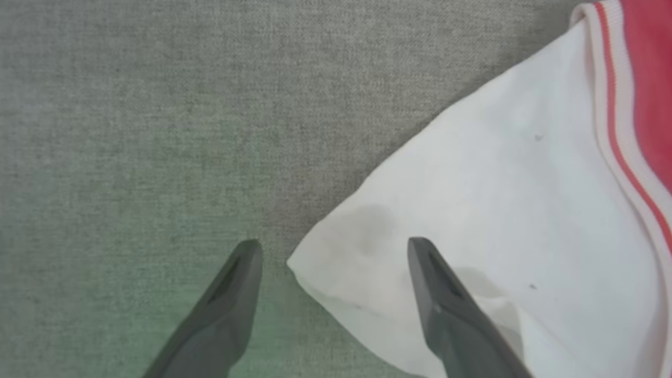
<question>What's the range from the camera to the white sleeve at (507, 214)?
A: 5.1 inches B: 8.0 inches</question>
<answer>A</answer>
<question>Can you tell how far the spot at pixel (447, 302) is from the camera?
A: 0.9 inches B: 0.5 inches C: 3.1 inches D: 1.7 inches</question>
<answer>C</answer>
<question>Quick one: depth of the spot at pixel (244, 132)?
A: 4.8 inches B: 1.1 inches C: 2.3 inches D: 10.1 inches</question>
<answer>A</answer>
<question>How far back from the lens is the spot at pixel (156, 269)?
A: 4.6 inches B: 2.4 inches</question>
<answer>A</answer>
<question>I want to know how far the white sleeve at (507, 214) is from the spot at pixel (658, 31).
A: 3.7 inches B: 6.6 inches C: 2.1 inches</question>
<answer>A</answer>
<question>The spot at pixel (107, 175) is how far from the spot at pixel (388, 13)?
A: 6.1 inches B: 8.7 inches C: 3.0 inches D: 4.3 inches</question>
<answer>D</answer>
